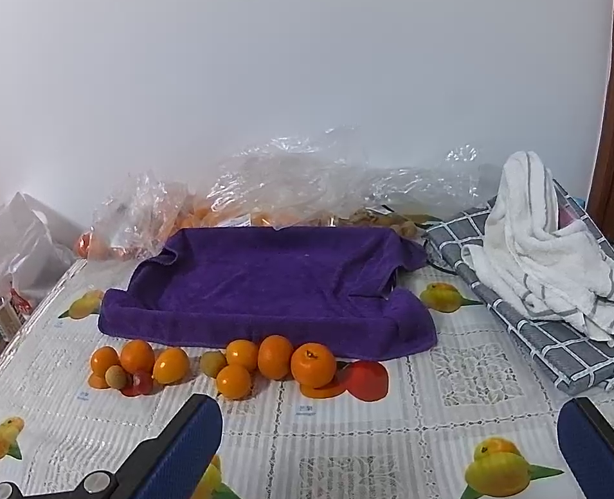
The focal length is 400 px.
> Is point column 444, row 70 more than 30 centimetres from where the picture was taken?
yep
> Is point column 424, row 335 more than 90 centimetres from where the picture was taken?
nope
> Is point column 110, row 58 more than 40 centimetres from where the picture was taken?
yep
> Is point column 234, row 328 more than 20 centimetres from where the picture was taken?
yep
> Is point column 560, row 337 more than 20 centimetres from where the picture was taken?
yep
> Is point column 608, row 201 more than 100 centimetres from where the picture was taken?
nope
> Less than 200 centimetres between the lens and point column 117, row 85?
yep
